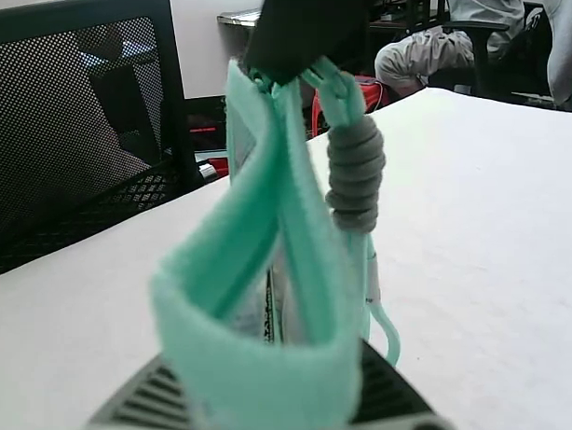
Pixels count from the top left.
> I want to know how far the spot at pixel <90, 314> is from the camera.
about 33.7 centimeters
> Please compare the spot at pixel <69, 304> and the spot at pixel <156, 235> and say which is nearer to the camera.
the spot at pixel <69, 304>
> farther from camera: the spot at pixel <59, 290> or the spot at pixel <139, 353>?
the spot at pixel <59, 290>
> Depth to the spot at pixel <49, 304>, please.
about 35.8 centimeters
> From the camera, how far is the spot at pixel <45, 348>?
about 31.6 centimeters
